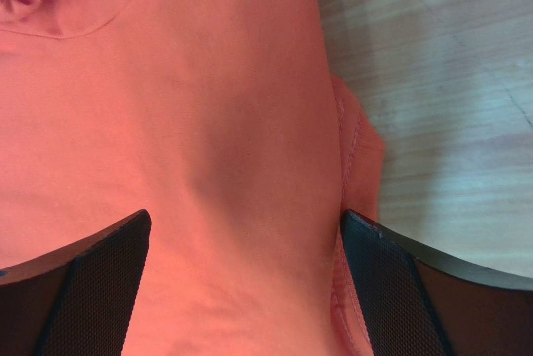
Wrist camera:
[INFO] the tucked sleeve at (360, 148) left/right of gripper: right
[INFO] the tucked sleeve at (360, 148) ahead of fingertips along the gripper's pointing direction: 0.016 m
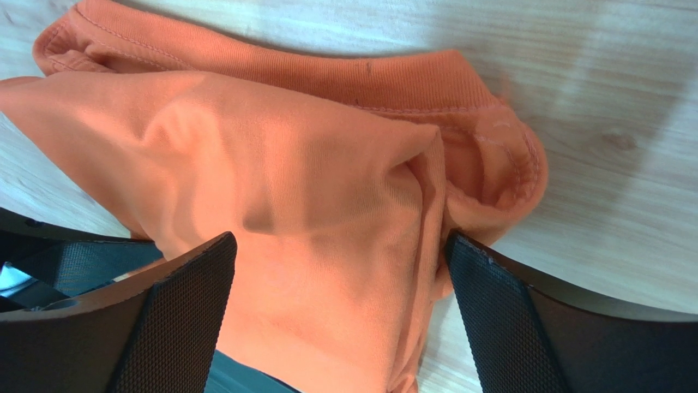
[INFO] the ribbed collar at (426, 70) left/right of gripper: right
[INFO] the ribbed collar at (426, 70) ahead of fingertips along the gripper's pointing direction: 0.029 m
